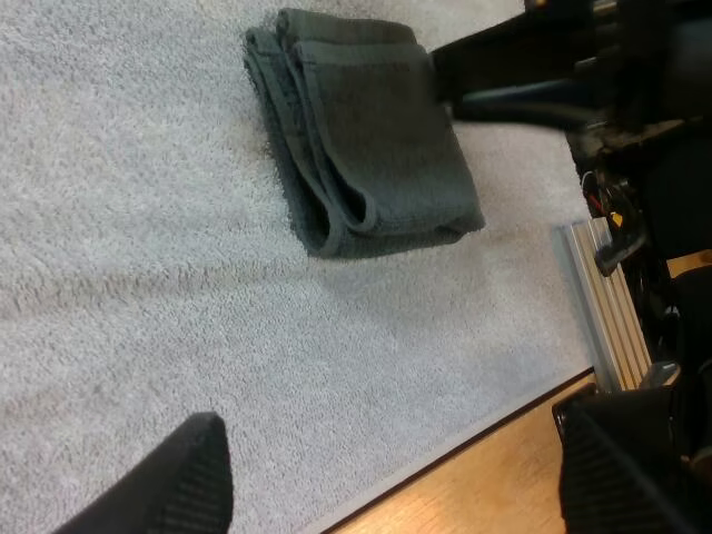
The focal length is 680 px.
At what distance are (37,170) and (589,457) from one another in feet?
0.856

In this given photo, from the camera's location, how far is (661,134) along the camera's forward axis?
49.28 inches

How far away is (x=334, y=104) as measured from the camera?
389mm

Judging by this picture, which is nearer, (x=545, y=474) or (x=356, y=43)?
(x=356, y=43)

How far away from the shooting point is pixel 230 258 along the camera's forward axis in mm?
336

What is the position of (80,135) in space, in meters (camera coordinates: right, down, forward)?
(-0.127, -0.063, 0.299)

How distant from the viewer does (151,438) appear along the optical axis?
289 mm

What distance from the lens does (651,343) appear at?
1209mm

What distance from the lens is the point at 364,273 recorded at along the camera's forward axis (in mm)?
407

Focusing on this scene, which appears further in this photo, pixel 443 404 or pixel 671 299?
pixel 671 299

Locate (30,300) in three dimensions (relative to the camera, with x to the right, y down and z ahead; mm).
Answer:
(-133, 8, 267)

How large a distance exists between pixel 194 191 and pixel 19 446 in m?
0.140

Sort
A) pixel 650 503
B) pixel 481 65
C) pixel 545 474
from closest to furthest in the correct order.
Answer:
pixel 650 503
pixel 481 65
pixel 545 474

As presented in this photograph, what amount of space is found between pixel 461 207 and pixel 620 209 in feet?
2.960

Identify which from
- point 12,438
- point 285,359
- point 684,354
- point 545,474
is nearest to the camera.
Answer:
point 12,438

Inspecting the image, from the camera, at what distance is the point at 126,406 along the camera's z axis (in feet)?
0.933

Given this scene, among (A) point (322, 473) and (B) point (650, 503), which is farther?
(A) point (322, 473)

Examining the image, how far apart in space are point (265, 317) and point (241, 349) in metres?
0.023

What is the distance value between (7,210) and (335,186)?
0.537 ft

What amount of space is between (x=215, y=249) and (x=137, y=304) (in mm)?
50

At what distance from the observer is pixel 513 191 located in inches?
21.95

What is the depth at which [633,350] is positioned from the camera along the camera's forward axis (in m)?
0.608

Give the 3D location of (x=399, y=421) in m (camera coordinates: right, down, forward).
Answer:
(0.017, 0.084, 0.400)
